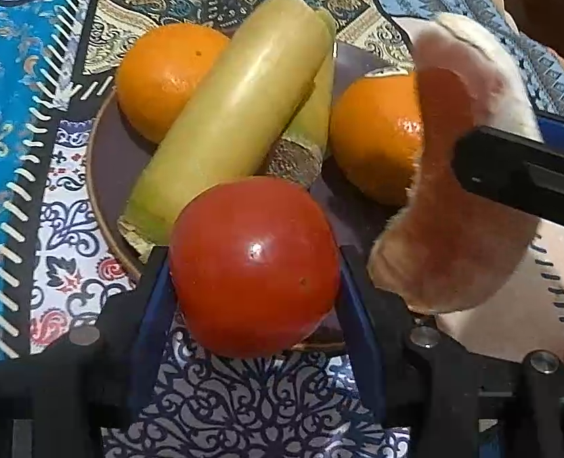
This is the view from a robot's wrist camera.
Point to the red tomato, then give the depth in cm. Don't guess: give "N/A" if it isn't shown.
(x=253, y=266), 9.4 centimeters

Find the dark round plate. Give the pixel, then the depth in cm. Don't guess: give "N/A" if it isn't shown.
(x=106, y=162), 17.1 centimeters

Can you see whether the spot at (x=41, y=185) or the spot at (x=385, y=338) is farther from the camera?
spot at (x=41, y=185)

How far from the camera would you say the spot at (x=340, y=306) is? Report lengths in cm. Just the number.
11.0

